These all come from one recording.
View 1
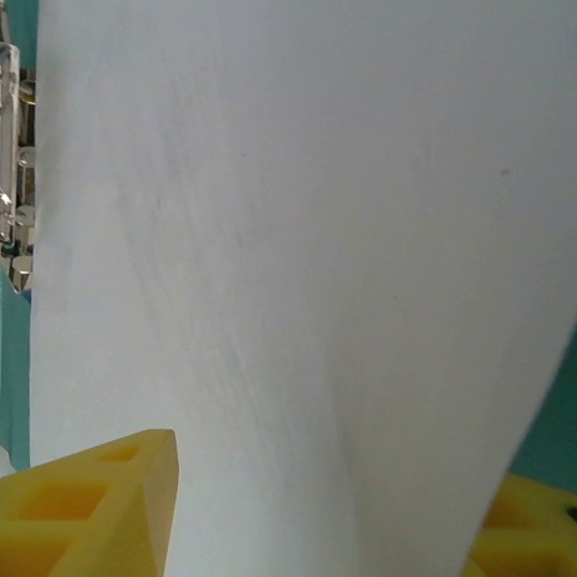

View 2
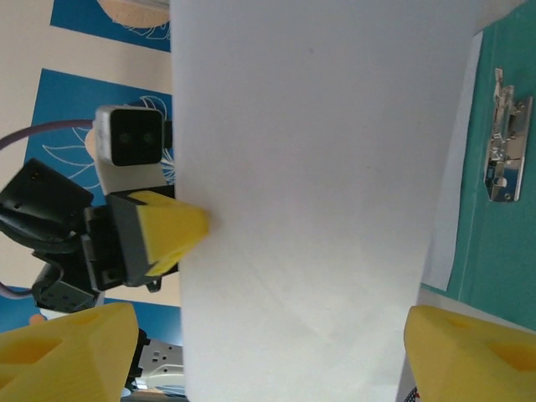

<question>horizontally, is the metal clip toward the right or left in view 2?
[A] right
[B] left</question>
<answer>A</answer>
